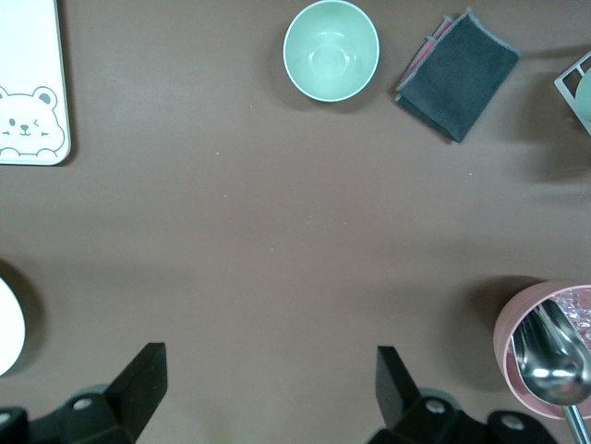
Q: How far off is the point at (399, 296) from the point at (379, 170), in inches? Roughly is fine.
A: 8 inches
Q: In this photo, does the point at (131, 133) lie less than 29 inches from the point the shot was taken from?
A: yes
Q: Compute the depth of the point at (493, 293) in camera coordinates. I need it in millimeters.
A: 555 millimeters
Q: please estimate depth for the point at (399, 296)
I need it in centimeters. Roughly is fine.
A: 56 centimeters
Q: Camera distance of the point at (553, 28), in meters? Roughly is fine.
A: 0.48 meters
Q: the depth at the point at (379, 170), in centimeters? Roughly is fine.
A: 52 centimeters
